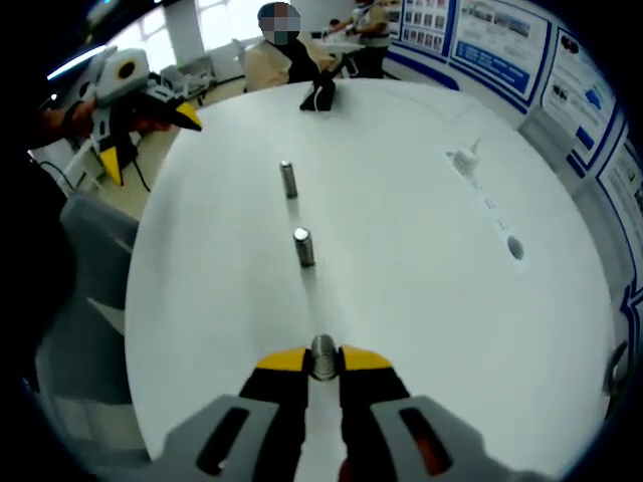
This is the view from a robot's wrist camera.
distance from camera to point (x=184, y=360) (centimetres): 17
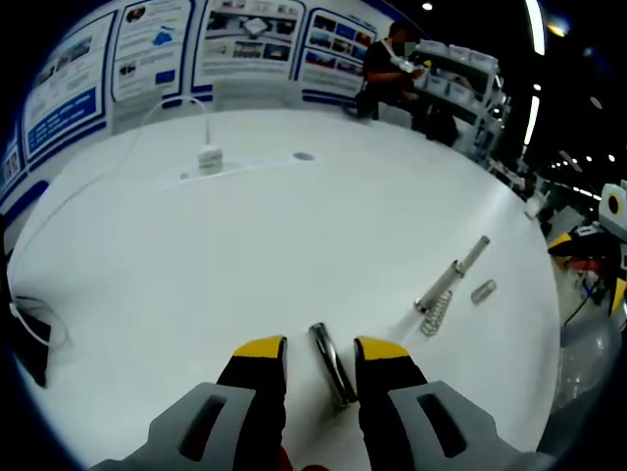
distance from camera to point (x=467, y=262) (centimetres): 19
